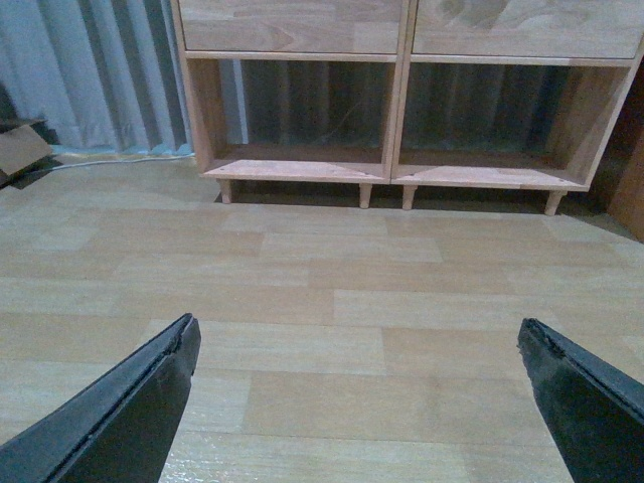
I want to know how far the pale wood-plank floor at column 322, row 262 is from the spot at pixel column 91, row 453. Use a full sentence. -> The spot at pixel column 91, row 453 lies at a distance from the pale wood-plank floor at column 322, row 262 of about 38.9 inches.
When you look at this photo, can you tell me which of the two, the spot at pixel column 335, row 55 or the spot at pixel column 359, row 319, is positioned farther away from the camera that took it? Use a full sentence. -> Comparing the spot at pixel column 335, row 55 with the spot at pixel column 359, row 319, the object at greater depth is the spot at pixel column 335, row 55.
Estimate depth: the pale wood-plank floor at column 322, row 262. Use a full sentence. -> The distance between the lens and the pale wood-plank floor at column 322, row 262 is 41.3 inches.
